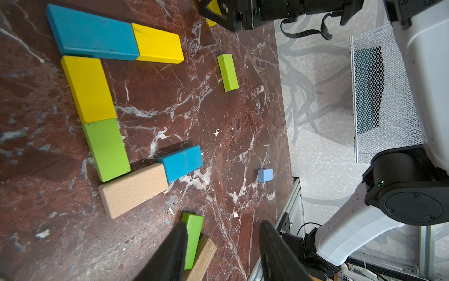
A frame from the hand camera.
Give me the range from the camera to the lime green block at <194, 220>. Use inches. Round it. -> 8 inches.
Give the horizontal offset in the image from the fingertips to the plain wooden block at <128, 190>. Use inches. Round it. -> Left 4 inches.
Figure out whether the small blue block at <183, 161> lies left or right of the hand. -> Left.
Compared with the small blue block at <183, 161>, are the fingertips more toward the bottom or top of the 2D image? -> The fingertips are closer to the bottom edge than the small blue block at <183, 161>.
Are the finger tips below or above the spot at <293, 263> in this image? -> The finger tips appear above the spot at <293, 263> in the image.
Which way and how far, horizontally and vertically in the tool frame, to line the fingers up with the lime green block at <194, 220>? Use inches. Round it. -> Aligning the claw with the lime green block at <194, 220> in the gripper's own frame takes 2 inches to the left and 4 inches down.
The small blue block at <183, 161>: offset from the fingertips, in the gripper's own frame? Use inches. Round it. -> Left 2 inches, then down 1 inch, then forward 4 inches.
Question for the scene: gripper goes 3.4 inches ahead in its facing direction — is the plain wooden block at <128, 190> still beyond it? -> No.
